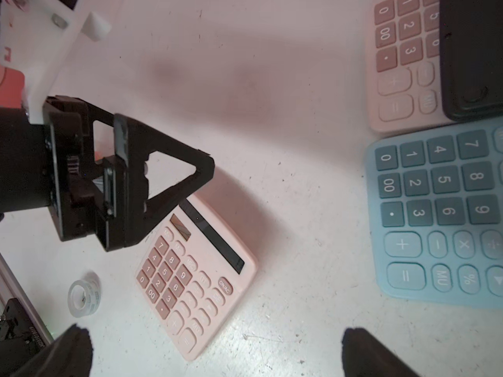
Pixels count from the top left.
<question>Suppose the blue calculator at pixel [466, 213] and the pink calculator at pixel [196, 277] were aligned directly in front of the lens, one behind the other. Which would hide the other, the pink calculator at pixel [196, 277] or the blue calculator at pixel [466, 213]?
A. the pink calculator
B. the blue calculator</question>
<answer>B. the blue calculator</answer>
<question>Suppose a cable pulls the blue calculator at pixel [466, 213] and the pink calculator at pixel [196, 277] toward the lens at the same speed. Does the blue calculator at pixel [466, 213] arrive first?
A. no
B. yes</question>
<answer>B. yes</answer>
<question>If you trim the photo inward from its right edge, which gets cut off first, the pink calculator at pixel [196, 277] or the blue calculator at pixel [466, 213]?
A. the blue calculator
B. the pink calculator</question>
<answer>A. the blue calculator</answer>
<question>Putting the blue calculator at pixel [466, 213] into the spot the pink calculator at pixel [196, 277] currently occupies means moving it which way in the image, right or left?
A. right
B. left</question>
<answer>B. left</answer>
